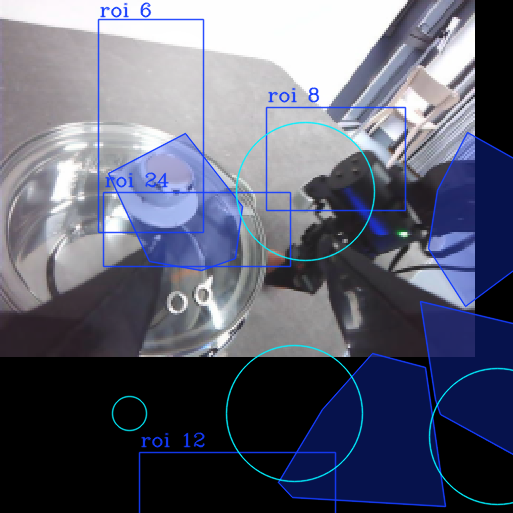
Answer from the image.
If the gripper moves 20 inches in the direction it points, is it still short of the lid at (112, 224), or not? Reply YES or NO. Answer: NO
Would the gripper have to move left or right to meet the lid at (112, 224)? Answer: left
